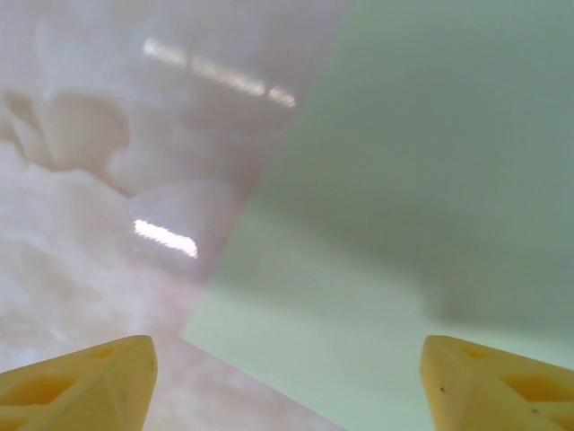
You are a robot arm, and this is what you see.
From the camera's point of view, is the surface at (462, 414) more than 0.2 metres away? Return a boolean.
false
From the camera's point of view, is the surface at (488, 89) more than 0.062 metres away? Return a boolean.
true
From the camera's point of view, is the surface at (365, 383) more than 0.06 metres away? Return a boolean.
true
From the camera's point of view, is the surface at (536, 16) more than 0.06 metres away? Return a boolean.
true
